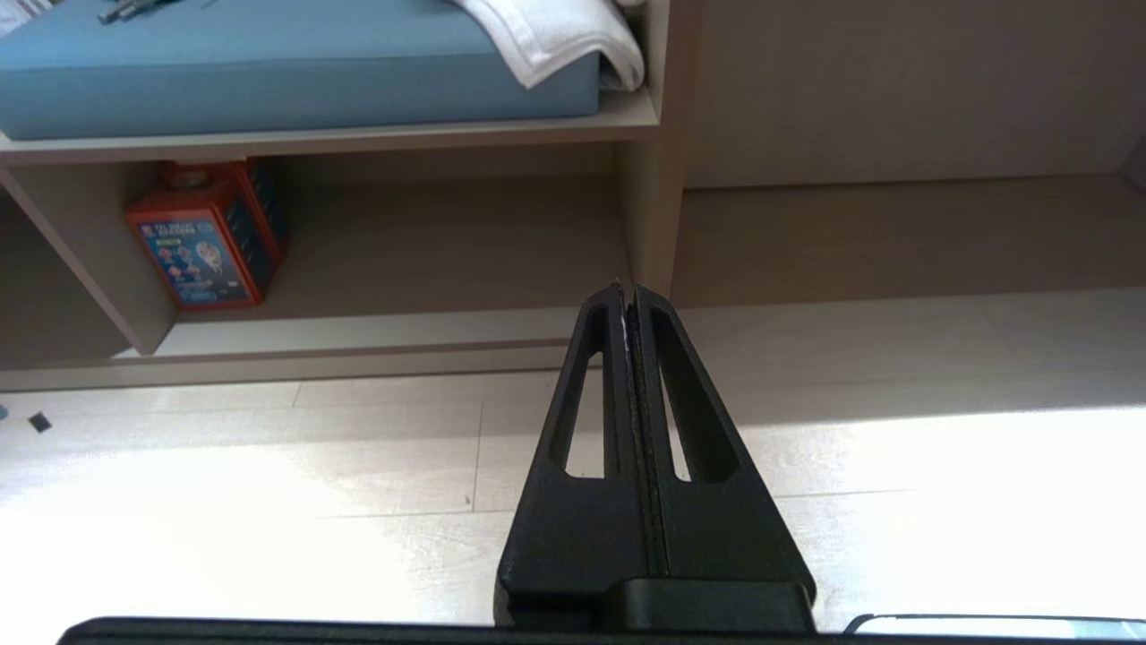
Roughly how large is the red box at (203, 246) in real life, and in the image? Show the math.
Physical size: about 19.7 cm
Endpoints: (176, 191), (232, 306)
Apparent size = sqrt((232 - 176)^2 + (306 - 191)^2) = 128 px
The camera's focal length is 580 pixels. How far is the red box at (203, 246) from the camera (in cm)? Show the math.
Distance from the camera = focal length * physical size / apparent size = 580 * 19.7 / 128 = 89.3 cm
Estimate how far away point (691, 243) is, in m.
1.204
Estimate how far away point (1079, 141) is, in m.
1.293
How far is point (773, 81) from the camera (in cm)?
117.8
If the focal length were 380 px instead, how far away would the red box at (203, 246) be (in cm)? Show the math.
Distance from the camera = focal length * physical size / apparent size = 380 * 19.7 / 128 = 58.5 cm
